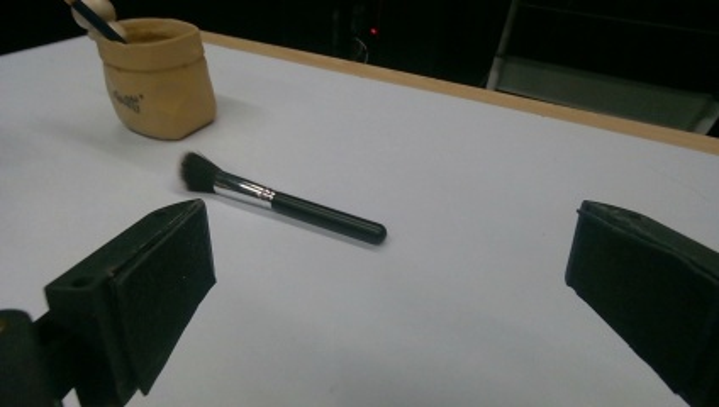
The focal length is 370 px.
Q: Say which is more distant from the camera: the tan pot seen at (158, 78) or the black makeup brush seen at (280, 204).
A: The tan pot.
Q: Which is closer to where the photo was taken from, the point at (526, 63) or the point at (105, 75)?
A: The point at (105, 75) sits closer.
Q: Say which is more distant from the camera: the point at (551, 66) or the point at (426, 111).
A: That would be the point at (551, 66).
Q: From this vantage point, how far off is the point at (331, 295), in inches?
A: About 7.4 in from the camera.
